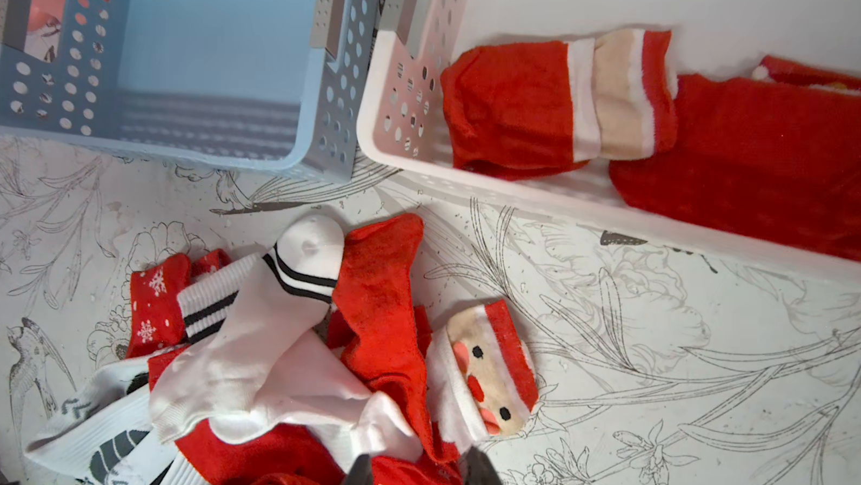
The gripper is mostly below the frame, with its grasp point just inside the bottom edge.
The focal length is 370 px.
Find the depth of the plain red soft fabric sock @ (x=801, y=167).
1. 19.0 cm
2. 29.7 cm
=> 1.
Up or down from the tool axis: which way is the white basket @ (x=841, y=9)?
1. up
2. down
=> 1.
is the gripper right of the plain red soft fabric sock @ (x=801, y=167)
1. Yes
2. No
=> 2.
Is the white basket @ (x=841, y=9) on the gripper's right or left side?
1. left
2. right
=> 2.
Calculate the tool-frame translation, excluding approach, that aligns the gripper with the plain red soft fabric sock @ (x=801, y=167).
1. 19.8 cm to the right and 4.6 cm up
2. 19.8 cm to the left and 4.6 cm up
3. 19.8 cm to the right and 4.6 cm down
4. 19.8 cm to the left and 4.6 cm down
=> 1.
